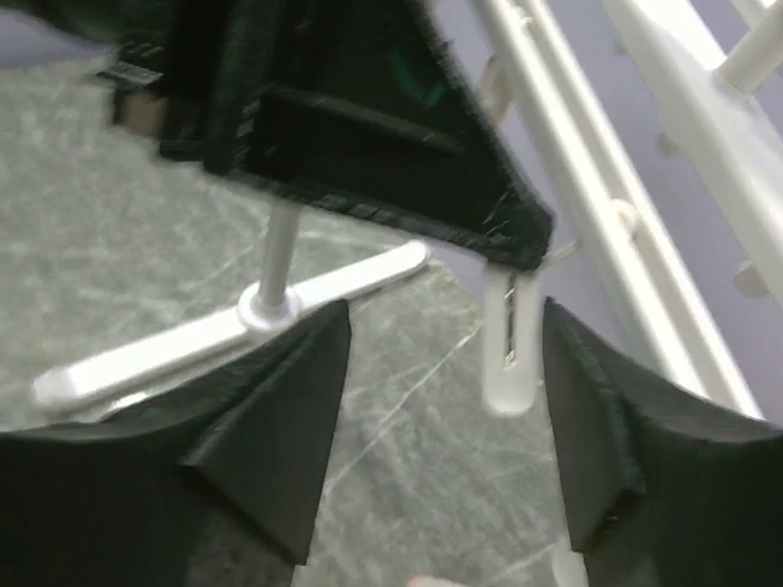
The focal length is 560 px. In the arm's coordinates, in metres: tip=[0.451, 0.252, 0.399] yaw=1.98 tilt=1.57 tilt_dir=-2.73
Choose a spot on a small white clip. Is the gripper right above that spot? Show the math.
Small white clip: pixel (512, 341)
Where the gripper would land: (293, 569)
Error right in the image ≈ 0.020 m
Error up in the image ≈ -0.005 m, after correcting for the viewing angle (in raw pixels, the point is above the landing spot)
Image right, in the arm's axes = (cos(yaw), sin(yaw)) = (cos(1.98), sin(1.98)) = (-0.398, 0.917)
Image up, in the arm's axes = (-sin(yaw), cos(yaw)) = (-0.917, -0.398)
Move = error right · image right + error up · image up = 0.020 · (-0.398, 0.917) + (-0.005) · (-0.917, -0.398) = (-0.003, 0.020) m
Target = tip + move = (0.451, 0.252) + (-0.003, 0.020) = (0.448, 0.272) m
Length of the move = √((-0.003)² + 0.020²) = 0.02022 m
Lined up (within 0.02 m)? 0.02022 ≥ 0.02, so no
